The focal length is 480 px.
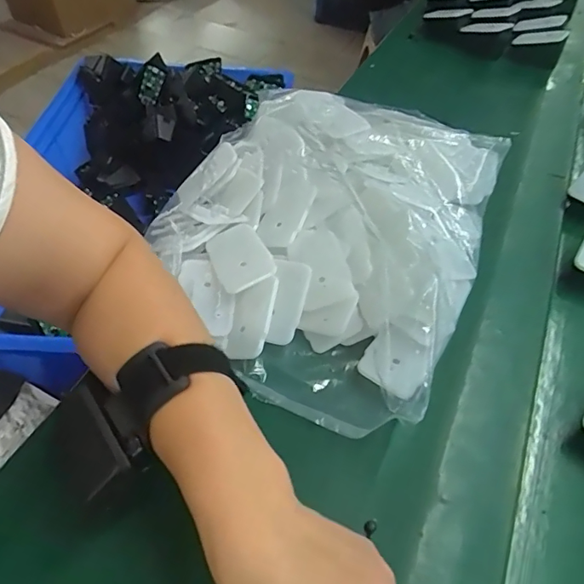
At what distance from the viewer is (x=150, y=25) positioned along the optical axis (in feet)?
7.067

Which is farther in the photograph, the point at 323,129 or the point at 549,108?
the point at 549,108

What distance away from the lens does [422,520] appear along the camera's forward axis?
286 mm

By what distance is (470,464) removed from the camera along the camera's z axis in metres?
0.308

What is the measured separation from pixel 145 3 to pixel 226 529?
2.466 m

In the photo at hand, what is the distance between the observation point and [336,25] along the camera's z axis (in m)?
1.945

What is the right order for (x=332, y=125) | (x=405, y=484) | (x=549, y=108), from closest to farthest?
1. (x=405, y=484)
2. (x=332, y=125)
3. (x=549, y=108)

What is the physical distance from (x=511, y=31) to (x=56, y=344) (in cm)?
68.3

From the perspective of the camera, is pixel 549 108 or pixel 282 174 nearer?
pixel 282 174

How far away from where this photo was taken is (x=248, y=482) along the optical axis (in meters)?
0.227

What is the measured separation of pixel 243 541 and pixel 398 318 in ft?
0.612

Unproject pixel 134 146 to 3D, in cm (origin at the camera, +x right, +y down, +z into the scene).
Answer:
(-27.7, -25.5, 83.4)

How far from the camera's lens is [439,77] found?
0.801m

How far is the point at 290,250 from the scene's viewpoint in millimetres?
385

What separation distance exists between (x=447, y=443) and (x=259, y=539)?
6.26 inches

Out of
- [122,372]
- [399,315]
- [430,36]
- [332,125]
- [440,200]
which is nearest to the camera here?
[122,372]

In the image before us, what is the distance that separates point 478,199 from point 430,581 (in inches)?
12.72

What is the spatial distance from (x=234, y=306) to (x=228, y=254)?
0.050 meters

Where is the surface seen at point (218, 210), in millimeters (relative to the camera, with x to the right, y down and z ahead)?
(-64, -71, 415)

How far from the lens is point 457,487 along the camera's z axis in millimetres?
297

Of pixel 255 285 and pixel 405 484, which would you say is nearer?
pixel 405 484

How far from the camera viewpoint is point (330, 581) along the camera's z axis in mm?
204

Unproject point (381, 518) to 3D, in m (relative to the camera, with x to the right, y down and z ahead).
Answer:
(0.055, 0.139, 0.292)
